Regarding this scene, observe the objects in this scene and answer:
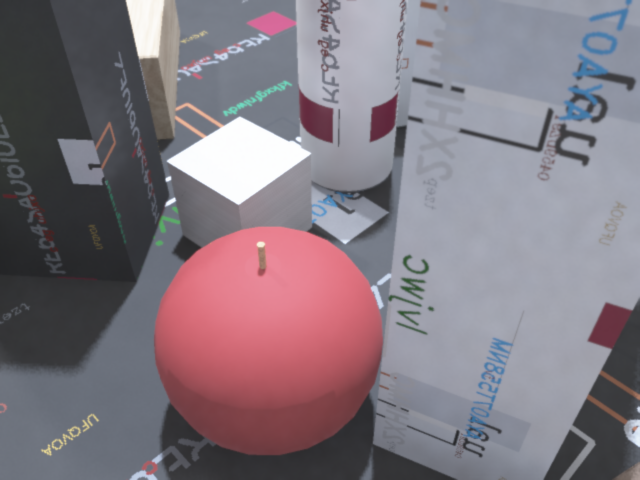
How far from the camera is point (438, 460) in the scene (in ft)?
0.777

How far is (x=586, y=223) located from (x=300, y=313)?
94 mm

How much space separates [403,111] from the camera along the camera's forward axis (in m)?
0.391

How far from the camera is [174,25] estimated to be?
1.514ft

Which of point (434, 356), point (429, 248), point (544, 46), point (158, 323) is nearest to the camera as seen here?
point (544, 46)

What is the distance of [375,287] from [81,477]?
0.151 metres

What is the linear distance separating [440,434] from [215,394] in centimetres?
8.1

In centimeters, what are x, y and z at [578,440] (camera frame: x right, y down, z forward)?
(10.2, 7.9, 25.2)

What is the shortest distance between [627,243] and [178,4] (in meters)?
0.478

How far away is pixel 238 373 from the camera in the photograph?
0.199 meters

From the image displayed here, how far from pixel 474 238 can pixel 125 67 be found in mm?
191

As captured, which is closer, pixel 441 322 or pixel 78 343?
pixel 441 322

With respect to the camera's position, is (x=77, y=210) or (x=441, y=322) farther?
(x=77, y=210)

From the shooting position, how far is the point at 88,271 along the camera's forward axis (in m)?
0.309

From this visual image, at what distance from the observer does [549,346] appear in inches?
6.81

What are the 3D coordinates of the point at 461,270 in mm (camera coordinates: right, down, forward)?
(37, 8, 169)

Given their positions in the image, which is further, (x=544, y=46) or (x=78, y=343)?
(x=78, y=343)

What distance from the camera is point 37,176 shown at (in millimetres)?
268

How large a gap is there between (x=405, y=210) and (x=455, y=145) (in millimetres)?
25

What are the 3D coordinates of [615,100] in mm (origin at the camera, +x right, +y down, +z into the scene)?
(56, -27, 122)

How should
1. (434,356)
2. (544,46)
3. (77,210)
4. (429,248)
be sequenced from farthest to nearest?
(77,210) → (434,356) → (429,248) → (544,46)

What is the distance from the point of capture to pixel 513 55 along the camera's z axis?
0.125m

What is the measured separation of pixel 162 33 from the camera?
0.388 m
